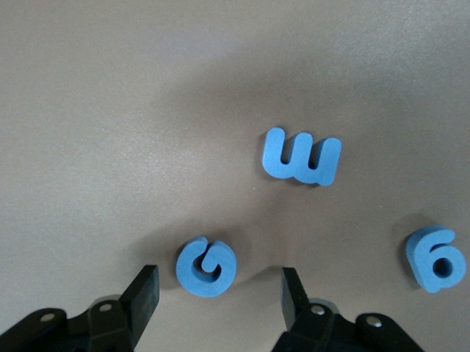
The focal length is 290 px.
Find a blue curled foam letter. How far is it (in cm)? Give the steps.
Location: (219, 260)
Edge pixels: (178, 259), (234, 275)
Span in the image = sqrt((234 - 178)^2 + (275 - 259)^2) = 58 px
Actual span ≈ 3.1 cm
Depth = focal length * actual span / span in the image = 290 * 3.1 / 58 = 15.5 cm
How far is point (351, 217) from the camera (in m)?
0.152
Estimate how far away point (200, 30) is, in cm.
13.7
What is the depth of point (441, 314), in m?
0.160
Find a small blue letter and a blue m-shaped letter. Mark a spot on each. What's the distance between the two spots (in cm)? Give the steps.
Small blue letter: at (438, 264), depth ≈ 15.4 cm
Blue m-shaped letter: at (297, 169), depth ≈ 14.1 cm
Offset across the image ≈ 9.5 cm
Depth offset = 15.4 - 14.1 = 1.3 cm
Straight-line distance = sqrt(offset across the image^2 + depth offset^2) = sqrt(9.5^2 + 1.3^2) = 9.6 cm
